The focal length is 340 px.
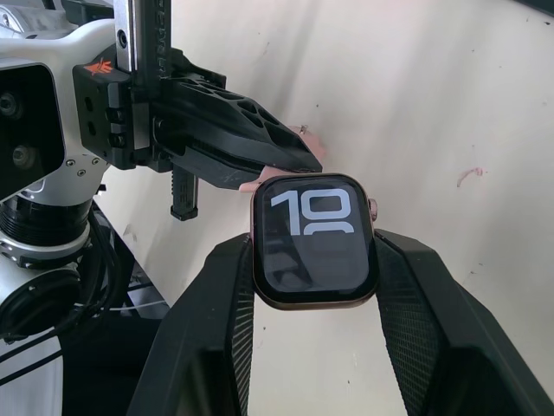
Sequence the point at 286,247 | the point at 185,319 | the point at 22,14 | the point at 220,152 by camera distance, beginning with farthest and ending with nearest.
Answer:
the point at 22,14, the point at 220,152, the point at 286,247, the point at 185,319

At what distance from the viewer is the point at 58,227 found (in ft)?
0.794

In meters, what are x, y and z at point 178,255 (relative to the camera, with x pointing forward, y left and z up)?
(0.306, 0.089, -0.043)

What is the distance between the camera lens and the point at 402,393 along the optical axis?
0.076m

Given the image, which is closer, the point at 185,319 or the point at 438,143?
the point at 185,319

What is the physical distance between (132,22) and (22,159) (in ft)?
0.200

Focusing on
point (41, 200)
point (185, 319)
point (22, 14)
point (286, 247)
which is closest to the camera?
point (185, 319)

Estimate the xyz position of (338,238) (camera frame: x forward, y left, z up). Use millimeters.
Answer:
(94, -17, -9)

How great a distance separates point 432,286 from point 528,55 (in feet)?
0.398

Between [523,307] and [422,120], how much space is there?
0.088 metres

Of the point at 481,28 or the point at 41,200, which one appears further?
the point at 41,200

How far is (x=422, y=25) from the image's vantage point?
6.59 inches

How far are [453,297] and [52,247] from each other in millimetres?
273

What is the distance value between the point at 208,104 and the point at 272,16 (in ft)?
0.579

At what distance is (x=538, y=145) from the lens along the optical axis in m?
0.126

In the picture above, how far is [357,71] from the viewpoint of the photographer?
0.192 metres

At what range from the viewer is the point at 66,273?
27.0 cm

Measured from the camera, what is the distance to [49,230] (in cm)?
24.0

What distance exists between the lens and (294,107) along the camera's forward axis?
22.6cm

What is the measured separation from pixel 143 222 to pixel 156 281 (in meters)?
0.077

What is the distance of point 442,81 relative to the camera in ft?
0.512

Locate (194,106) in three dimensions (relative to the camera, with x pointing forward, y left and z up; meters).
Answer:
(0.127, 0.031, 0.038)

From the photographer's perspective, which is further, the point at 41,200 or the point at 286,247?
the point at 41,200
